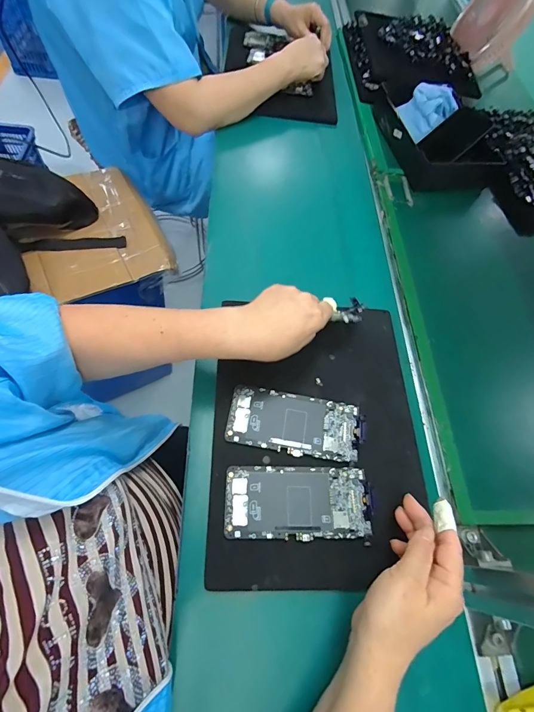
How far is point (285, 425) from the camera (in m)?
0.428
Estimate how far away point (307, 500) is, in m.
0.387
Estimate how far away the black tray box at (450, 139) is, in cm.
66.6
